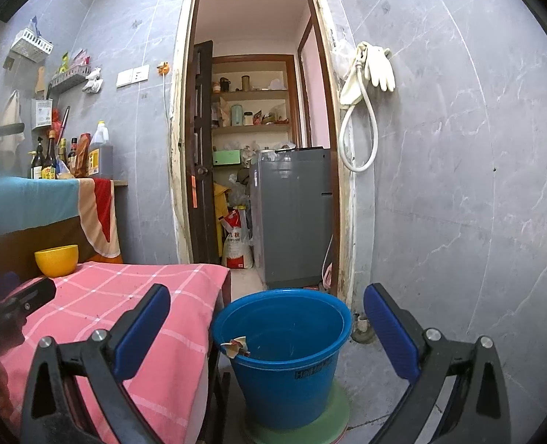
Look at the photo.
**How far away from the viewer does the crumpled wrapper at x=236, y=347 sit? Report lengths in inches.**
11.9 inches

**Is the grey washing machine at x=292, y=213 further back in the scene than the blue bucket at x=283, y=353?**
yes

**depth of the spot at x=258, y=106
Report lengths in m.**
2.082 metres

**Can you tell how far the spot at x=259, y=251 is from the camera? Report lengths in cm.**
149.2 centimetres

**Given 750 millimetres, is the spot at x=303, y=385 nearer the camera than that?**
yes

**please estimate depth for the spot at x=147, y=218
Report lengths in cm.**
83.5 centimetres

